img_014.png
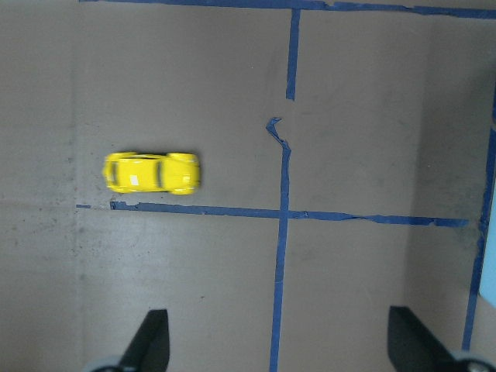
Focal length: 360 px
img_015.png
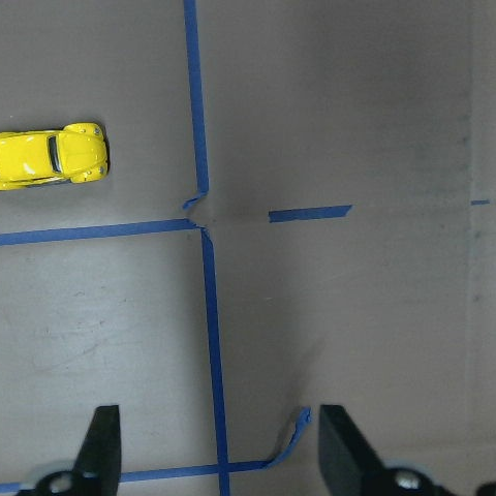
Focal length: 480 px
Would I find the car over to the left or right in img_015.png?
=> left
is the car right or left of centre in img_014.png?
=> left
